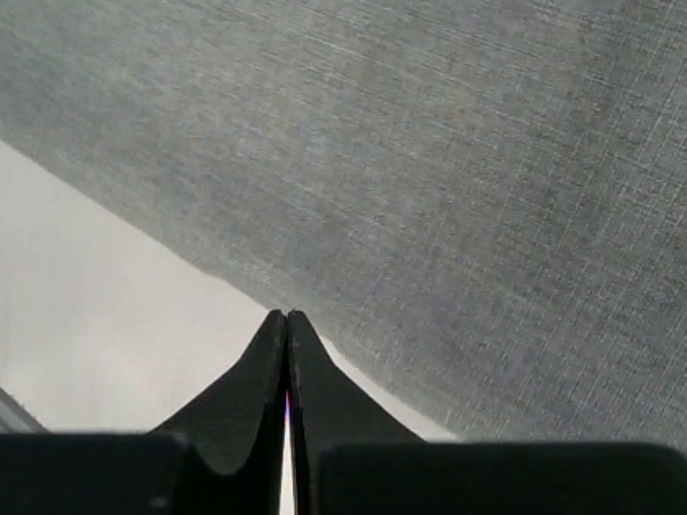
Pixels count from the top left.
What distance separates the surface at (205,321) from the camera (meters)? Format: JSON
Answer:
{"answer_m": 0.255}
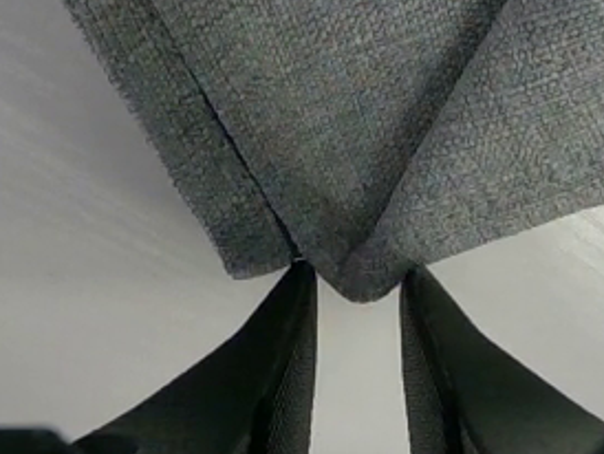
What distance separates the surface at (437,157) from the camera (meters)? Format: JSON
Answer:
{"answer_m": 0.125}
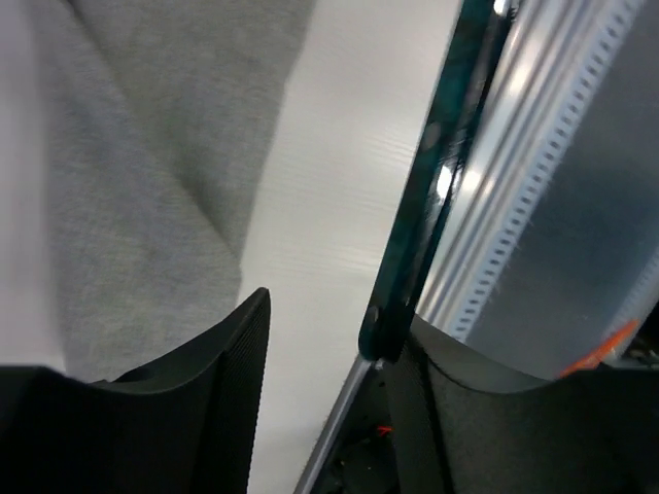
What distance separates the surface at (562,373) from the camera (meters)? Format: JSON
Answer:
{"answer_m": 0.601}
